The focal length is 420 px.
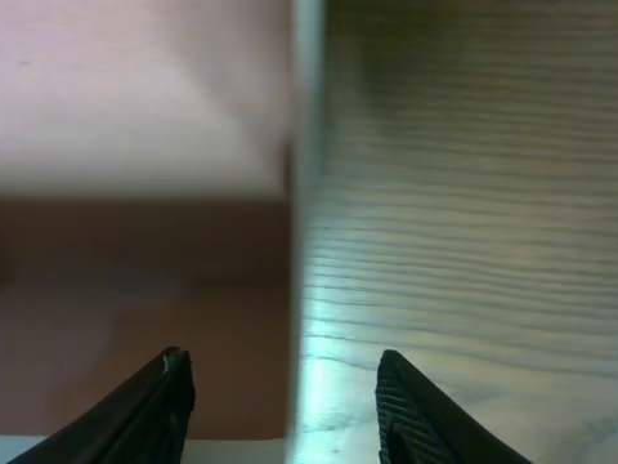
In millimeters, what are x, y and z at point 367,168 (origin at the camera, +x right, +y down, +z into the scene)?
(21, -24, 158)

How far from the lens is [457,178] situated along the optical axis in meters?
0.160

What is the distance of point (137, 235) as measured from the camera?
16.1 centimetres

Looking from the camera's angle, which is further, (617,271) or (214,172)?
(617,271)

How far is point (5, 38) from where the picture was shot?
5.33 inches

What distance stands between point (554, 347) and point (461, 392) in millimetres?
44

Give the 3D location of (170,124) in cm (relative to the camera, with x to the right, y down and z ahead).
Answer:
(-5.0, -3.9, 14.7)

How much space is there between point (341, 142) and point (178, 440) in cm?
11.0

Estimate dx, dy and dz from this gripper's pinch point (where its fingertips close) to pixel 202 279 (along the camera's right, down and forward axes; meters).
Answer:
(-0.036, -0.015, 0.073)

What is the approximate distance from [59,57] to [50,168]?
0.132 ft

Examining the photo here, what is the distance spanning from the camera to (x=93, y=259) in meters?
0.164

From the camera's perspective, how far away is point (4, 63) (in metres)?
0.138

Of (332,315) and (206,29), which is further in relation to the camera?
(332,315)

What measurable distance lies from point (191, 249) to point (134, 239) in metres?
0.023

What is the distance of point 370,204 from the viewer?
0.162 metres

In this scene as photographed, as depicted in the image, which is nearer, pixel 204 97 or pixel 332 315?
pixel 204 97

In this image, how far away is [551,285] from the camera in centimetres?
17.7

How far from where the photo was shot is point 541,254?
0.172 m

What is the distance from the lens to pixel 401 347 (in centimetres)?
18.4

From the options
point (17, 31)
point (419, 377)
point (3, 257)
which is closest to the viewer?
point (419, 377)

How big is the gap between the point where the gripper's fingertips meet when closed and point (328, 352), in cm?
9.2

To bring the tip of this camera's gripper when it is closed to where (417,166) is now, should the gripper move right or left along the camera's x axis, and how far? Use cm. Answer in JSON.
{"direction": "right", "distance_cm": 4.7}

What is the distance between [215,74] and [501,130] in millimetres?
104

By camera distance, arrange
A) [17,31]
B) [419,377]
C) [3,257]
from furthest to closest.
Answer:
[3,257] > [17,31] > [419,377]

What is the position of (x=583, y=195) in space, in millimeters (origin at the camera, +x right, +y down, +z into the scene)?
(104, -14, 165)

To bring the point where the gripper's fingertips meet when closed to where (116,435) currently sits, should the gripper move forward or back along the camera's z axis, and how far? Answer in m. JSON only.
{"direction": "back", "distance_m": 0.038}

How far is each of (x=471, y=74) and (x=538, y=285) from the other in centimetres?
9.0
